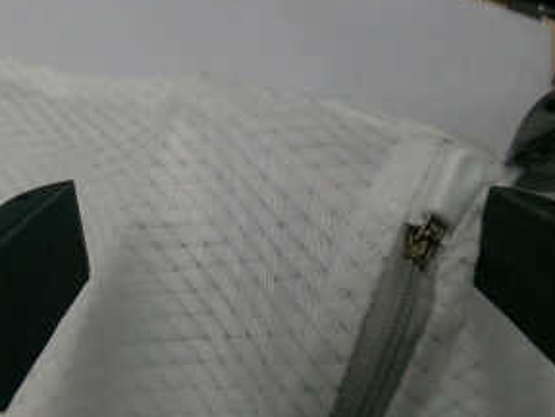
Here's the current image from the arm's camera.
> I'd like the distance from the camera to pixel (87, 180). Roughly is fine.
0.16 m
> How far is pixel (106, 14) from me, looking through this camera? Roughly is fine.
0.20 m
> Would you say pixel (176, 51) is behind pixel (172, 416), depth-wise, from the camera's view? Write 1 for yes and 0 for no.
1
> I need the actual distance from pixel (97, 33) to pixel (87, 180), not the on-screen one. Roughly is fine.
0.08 m
